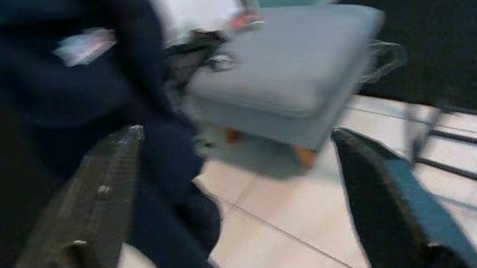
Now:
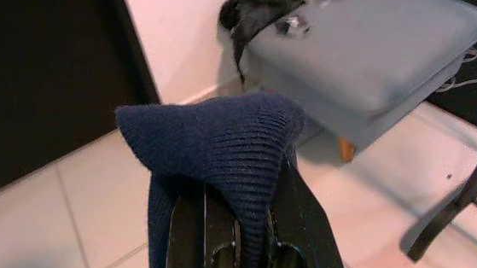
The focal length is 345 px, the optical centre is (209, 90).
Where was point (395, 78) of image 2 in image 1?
[318, 76]
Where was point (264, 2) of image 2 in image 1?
[190, 49]
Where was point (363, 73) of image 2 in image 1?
[290, 81]
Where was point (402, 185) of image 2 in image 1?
hidden
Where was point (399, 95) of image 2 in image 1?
[327, 89]
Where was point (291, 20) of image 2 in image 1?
[217, 56]
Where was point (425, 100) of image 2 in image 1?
[357, 93]
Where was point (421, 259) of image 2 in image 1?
hidden
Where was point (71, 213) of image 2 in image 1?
out of view
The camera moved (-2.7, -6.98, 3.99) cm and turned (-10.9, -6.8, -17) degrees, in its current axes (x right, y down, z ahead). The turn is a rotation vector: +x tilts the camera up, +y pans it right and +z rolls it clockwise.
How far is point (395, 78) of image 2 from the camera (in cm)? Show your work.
Match in image 1: (318, 76)
Lens distortion: small
Corrected for the turn = (318, 76) rotated by (10.9, 6.8, 17) degrees = (376, 49)
Parallax in y = 49 − 78 = -29 px
Pixels from centre = 49 − 90 = -41 px
Depth = (focal length × move down − pixels from centre × move ahead) ÷ parallax = (345 × (-6.98) − (-41) × 3.99) ÷ (-29) = (-2408.1 − (-163.59)) ÷ (-29) = -2244.51 ÷ (-29) = 77.4 cm
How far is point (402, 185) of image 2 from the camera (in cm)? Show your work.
Match in image 1: hidden, so can't triangulate
Depth ≈ 92.1 cm
